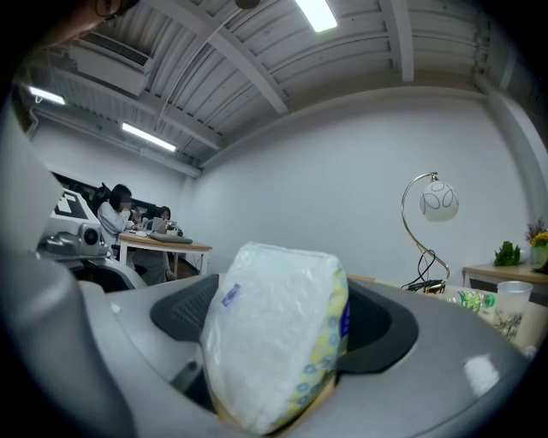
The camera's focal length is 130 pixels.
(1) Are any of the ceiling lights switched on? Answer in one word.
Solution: Yes
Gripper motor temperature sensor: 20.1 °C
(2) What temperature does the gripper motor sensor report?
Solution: The gripper motor sensor reports 20.1 °C.
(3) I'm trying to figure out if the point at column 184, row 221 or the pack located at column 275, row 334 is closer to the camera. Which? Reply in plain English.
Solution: Of the pack located at column 275, row 334 and the point at column 184, row 221, the one nearer the lens is the pack located at column 275, row 334.
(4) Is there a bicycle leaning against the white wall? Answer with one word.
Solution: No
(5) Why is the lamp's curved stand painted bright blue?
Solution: The lamp's curved stand isn't blue; it is gold-coloured.
